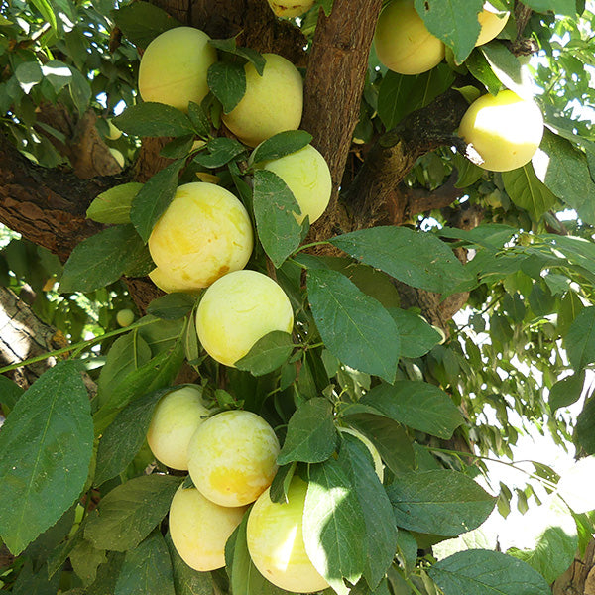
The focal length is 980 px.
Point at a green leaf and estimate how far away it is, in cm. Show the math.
Position in the image: (370, 509)
Edges: (354, 437), (384, 574)
Apparent size = √((384 - 354)² + (574 - 437)²) = 140 px
Actual size ≈ 5.7 cm
Depth = focal length × actual size / apparent size = 980 × 5.7 / 140 = 39.9 cm
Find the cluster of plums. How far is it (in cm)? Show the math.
Position in the image: (230, 490)
Edges: (167, 395), (297, 591)
Apparent size = √((297 - 167)² + (591 - 395)²) = 235 px
Actual size ≈ 10.2 cm
Depth = focal length × actual size / apparent size = 980 × 10.2 / 235 = 42.5 cm
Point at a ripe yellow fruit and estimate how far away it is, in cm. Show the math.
Position in the image: (283, 541)
Edges: (268, 490), (294, 592)
Apparent size = √((294 - 268)² + (592 - 490)²) = 105 px
Actual size ≈ 4.3 cm
Depth = focal length × actual size / apparent size = 980 × 4.3 / 105 = 40.1 cm
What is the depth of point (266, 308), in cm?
42.2
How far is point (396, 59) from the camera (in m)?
0.570
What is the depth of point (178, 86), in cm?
52.8
